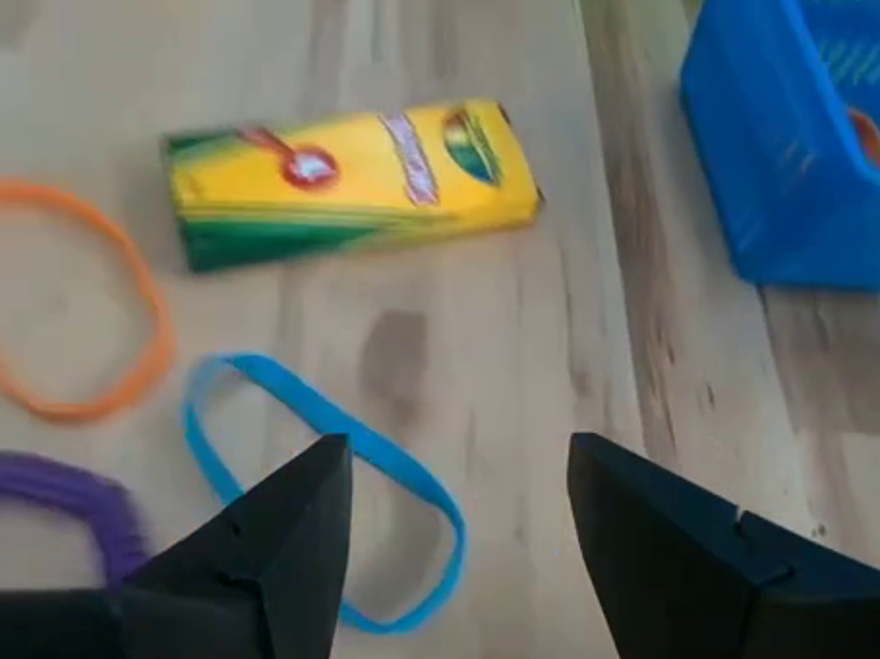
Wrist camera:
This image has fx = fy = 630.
Okay, and how long is the yellow packet, in centimetres? Tell me briefly. 9.7 centimetres.
